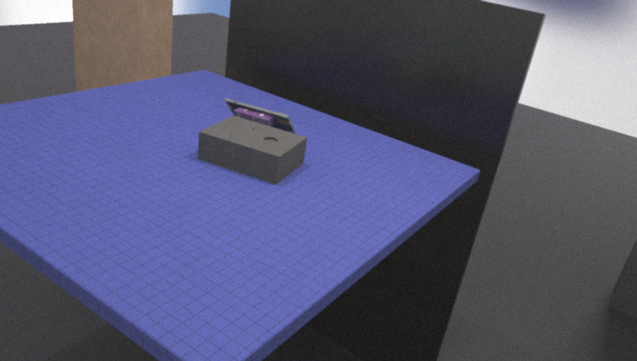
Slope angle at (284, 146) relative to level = 0°
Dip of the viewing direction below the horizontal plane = 25°
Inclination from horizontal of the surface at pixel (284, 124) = 44°
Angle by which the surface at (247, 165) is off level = 90°
